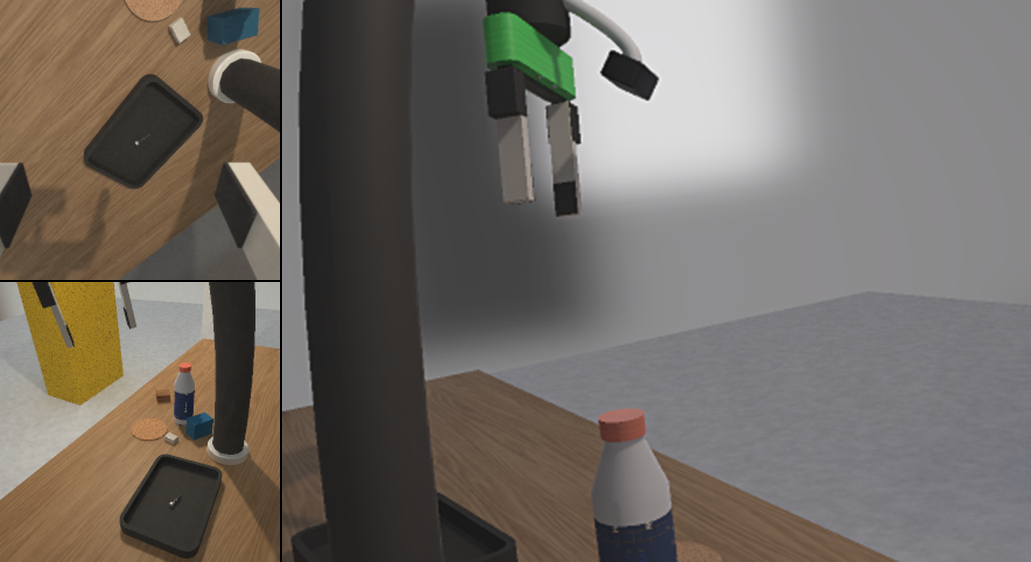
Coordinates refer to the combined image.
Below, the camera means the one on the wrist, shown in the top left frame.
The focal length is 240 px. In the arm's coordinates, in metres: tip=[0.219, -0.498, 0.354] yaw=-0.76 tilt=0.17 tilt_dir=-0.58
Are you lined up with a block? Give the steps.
Block: at (179, 30)
Where the gripper would land: (90, 59)
Gap right in the picture: about 0.135 m
Gap up in the picture: about 0.041 m
Picture right, in the arm's axes = (cos(yaw), sin(yaw)) = (cos(-0.76), sin(-0.76)) = (0.725, -0.689)
Picture up, in the arm's axes = (-sin(yaw), cos(yaw)) = (0.689, 0.725)
Move = gap right * picture right + gap up * picture up = 0.135 * (0.725, -0.689) + 0.041 * (0.689, 0.725) = (0.126, -0.063) m
Target = tip + move = (0.219, -0.498) + (0.126, -0.063) = (0.345, -0.561) m
Length of the move = sqrt(0.126^2 + (-0.063)^2) = 0.141 m
Lined up (within 0.02 m)? 0.141 >= 0.02, so no
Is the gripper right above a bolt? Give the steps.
Bolt: at (141, 139)
Where the gripper would land: (90, 59)
Gap right in the picture: about 0.085 m
Gap up in the picture: about -0.146 m
Picture right, in the arm's axes = (cos(yaw), sin(yaw)) = (cos(-0.76), sin(-0.76)) = (0.725, -0.689)
Picture up, in the arm's axes = (-sin(yaw), cos(yaw)) = (0.689, 0.725)
Move = gap right * picture right + gap up * picture up = 0.085 * (0.725, -0.689) + (-0.146) * (0.689, 0.725) = (-0.039, -0.164) m
Target = tip + move = (0.219, -0.498) + (-0.039, -0.164) = (0.180, -0.662) m
Length of the move = sqrt((-0.039)^2 + (-0.164)^2) = 0.169 m
Lined up (within 0.02 m)? 0.169 >= 0.02, so no
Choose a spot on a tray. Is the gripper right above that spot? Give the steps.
Tray: at (135, 124)
Where the gripper would land: (90, 59)
Gap right in the picture: about 0.073 m
Gap up in the picture: about -0.118 m
Picture right, in the arm's axes = (cos(yaw), sin(yaw)) = (cos(-0.76), sin(-0.76)) = (0.725, -0.689)
Picture up, in the arm's axes = (-sin(yaw), cos(yaw)) = (0.689, 0.725)
Move = gap right * picture right + gap up * picture up = 0.073 * (0.725, -0.689) + (-0.118) * (0.689, 0.725) = (-0.028, -0.136) m
Target = tip + move = (0.219, -0.498) + (-0.028, -0.136) = (0.191, -0.634) m
Length of the move = sqrt((-0.028)^2 + (-0.136)^2) = 0.139 m
Lined up (within 0.02 m)? 0.139 >= 0.02, so no
